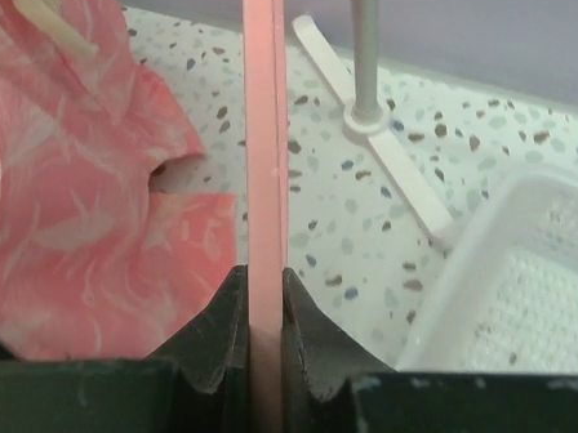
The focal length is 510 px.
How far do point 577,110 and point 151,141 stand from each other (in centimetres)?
50.2

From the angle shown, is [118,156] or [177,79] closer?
[118,156]

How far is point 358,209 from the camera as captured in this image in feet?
1.930

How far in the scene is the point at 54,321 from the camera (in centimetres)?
27.9

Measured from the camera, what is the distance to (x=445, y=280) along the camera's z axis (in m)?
0.437

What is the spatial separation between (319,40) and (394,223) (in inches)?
10.80

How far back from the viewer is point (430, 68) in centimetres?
67.4

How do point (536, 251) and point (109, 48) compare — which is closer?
point (109, 48)

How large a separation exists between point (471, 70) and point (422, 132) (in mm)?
114

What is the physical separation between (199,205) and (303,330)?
532mm

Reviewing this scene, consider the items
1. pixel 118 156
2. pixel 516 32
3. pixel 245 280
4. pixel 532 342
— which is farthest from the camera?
pixel 516 32

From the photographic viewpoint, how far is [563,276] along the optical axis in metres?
0.526

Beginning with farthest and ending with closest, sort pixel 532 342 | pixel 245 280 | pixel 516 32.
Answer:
1. pixel 516 32
2. pixel 532 342
3. pixel 245 280

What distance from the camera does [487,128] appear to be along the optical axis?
2.010 feet

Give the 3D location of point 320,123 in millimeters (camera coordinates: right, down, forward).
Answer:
(40, -118, 646)

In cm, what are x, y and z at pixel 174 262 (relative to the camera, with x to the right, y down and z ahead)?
(-13.2, 5.3, 58.3)

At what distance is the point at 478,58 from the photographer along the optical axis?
0.631 m

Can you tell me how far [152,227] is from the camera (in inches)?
23.61

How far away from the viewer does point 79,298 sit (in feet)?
1.041

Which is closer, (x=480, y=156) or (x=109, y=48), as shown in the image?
(x=109, y=48)

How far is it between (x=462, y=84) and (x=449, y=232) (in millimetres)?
218

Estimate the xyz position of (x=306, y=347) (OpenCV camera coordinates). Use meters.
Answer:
(0.003, 0.022, 0.086)

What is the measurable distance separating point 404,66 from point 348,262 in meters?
0.284
